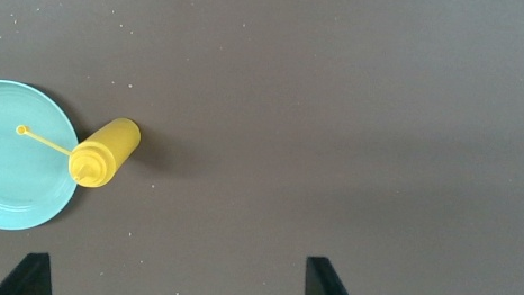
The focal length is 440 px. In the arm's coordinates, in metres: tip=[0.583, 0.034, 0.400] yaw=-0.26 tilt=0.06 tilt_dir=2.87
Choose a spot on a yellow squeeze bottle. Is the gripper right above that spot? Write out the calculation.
Yellow squeeze bottle: at (99, 155)
Where the gripper would land: (217, 118)
Gap right in the picture: about -0.112 m
Gap up in the picture: about -0.016 m
Picture right, in the arm's axes = (cos(yaw), sin(yaw)) = (cos(-0.26), sin(-0.26)) = (0.966, -0.257)
Picture up, in the arm's axes = (-sin(yaw), cos(yaw)) = (0.257, 0.966)
Move = gap right * picture right + gap up * picture up = -0.112 * (0.966, -0.257) + (-0.016) * (0.257, 0.966) = (-0.112, 0.013) m
Goal = tip + move = (0.583, 0.034) + (-0.112, 0.013) = (0.471, 0.047) m
Distance to move = sqrt((-0.112)^2 + 0.013^2) = 0.113 m
Lined up (within 0.02 m)? 0.113 >= 0.02, so no
